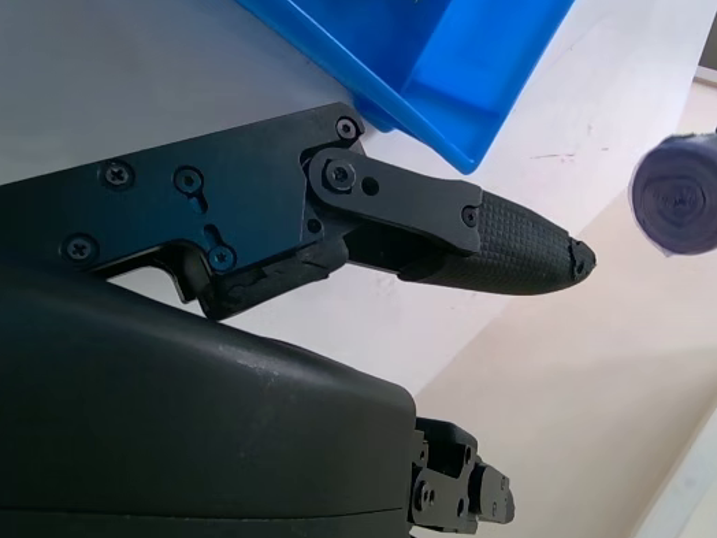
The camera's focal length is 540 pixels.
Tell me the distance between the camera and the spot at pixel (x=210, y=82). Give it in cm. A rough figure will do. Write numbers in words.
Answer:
Twenty-five centimetres
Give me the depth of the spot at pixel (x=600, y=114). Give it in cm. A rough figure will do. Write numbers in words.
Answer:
Fifty-seven centimetres
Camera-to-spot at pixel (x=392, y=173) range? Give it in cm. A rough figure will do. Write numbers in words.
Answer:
Nine centimetres
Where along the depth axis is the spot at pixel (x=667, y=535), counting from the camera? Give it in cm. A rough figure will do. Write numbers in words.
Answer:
Fifty-nine centimetres
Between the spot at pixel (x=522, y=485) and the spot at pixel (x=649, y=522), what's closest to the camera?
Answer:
The spot at pixel (x=649, y=522)
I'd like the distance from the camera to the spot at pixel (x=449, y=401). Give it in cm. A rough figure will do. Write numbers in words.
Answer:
Eighty-eight centimetres
